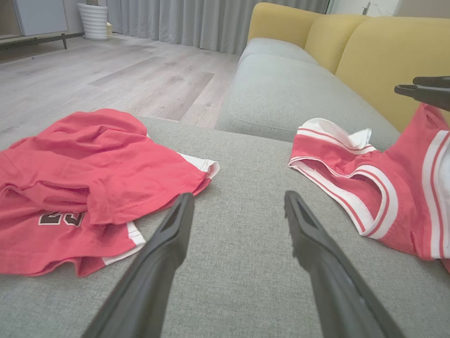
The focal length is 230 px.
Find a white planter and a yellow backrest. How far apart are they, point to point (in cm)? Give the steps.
White planter: at (93, 13), depth ≈ 254.3 cm
Yellow backrest: at (401, 48), depth ≈ 84.0 cm
Gap across the image ≈ 269.5 cm
Depth gap = 254.3 − 84.0 = 170.3 cm
Straight-line distance = √(gap across the image² + depth gap²) = √(269.5² + 170.3²) = 318.8 cm
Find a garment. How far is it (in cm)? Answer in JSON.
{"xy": [84, 176], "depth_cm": 21.9}
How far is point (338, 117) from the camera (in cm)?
64.1
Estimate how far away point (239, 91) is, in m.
0.739
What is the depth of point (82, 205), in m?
0.203
